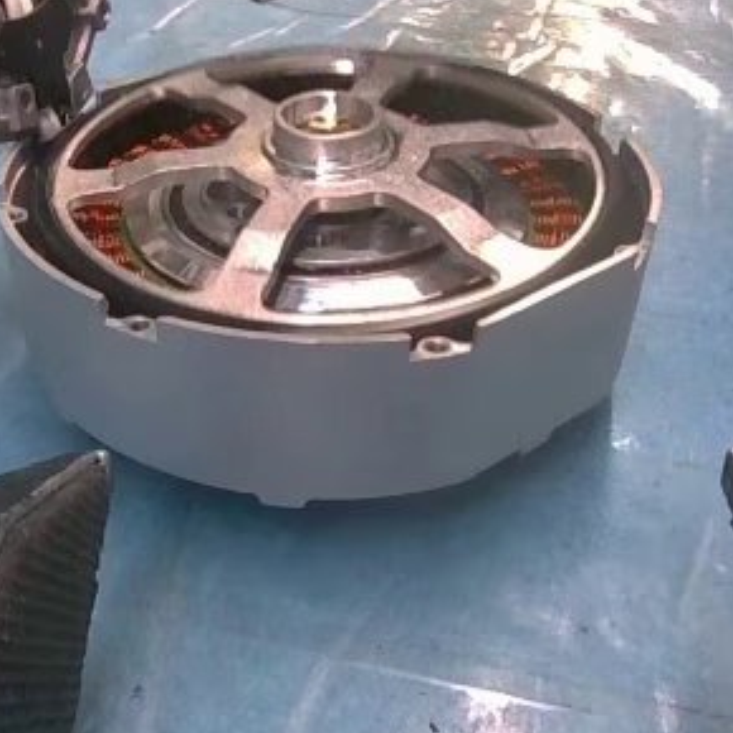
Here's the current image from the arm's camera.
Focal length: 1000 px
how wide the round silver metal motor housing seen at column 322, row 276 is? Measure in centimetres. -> 8.1
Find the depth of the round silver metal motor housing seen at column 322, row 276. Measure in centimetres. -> 12.5
